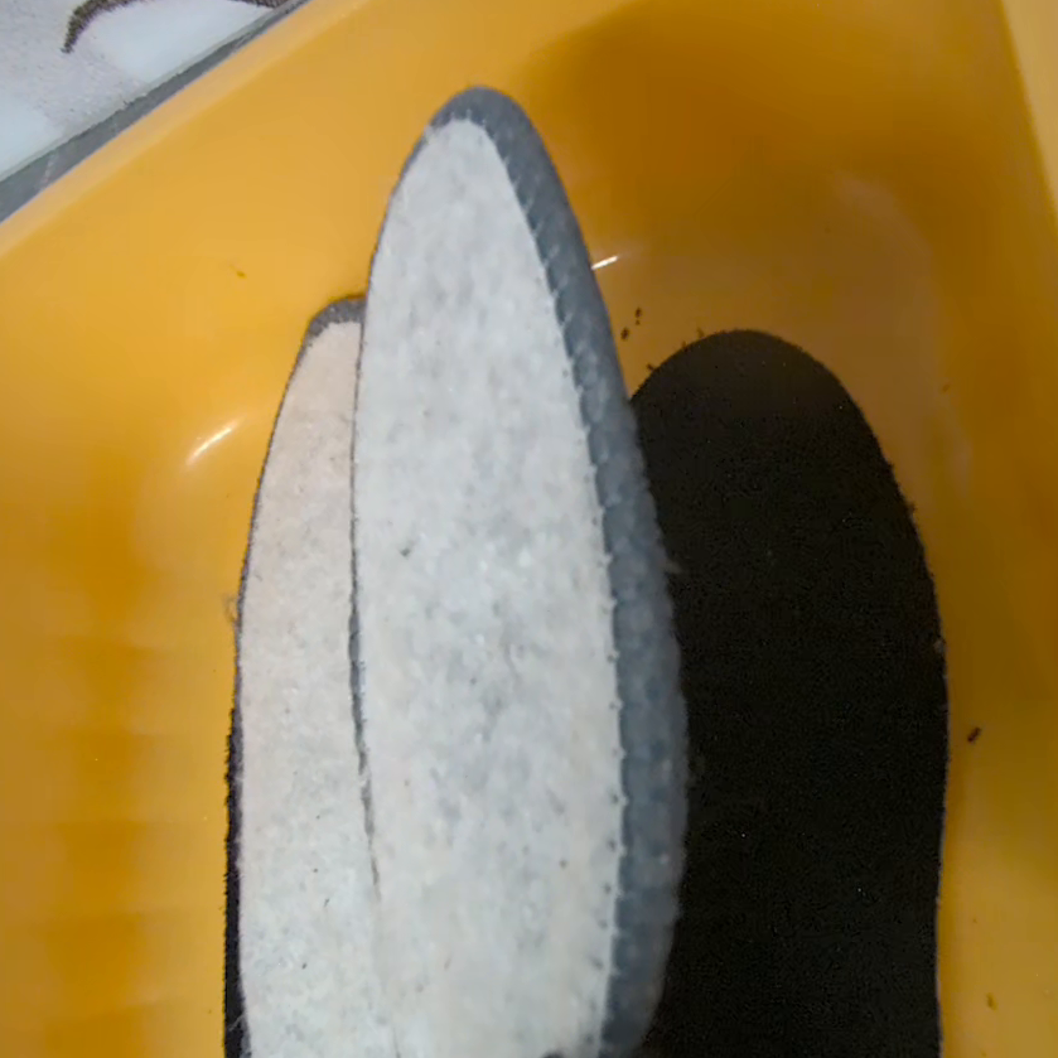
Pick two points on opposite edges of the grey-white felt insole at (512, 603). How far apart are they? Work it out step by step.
True span ≈ 11.0 cm
Edges: (476, 92), (545, 1053)
Span in pixels = √((545 - 476)² + (1053 - 92)²) = 963 px
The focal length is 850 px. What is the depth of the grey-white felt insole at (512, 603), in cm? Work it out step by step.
Depth = focal length × true span / span in pixels = 850 × 11.0 / 963 = 9.7 cm
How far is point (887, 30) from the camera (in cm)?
12.9
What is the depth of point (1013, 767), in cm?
14.1
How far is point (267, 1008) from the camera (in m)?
0.185
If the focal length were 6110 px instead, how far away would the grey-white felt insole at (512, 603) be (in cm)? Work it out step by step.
Depth = focal length × true span / span in pixels = 6110 × 11.0 / 963 = 69.8 cm
